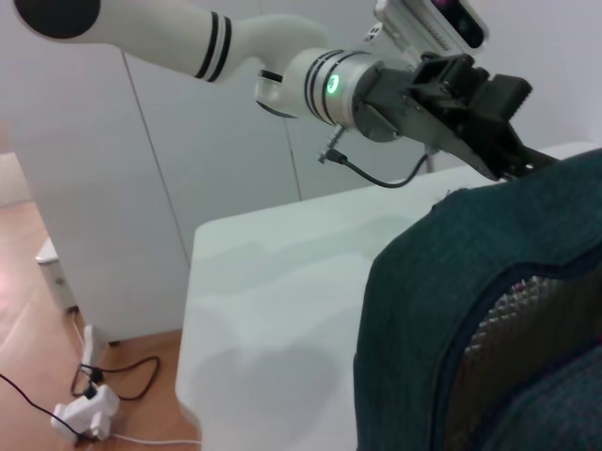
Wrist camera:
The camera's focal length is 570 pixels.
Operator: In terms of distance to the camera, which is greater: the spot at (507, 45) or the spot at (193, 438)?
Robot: The spot at (193, 438).
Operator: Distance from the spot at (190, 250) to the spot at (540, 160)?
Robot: Roughly 134 centimeters.
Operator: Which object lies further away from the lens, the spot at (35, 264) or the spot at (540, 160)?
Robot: The spot at (35, 264).
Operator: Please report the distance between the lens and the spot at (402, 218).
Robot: Roughly 72 centimeters.
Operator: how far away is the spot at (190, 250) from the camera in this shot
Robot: Roughly 164 centimeters.
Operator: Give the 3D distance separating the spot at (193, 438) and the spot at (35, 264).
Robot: Roughly 158 centimeters.
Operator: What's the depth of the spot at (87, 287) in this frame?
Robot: Roughly 172 centimeters.
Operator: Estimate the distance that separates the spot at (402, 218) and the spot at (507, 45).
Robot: Roughly 41 centimeters.
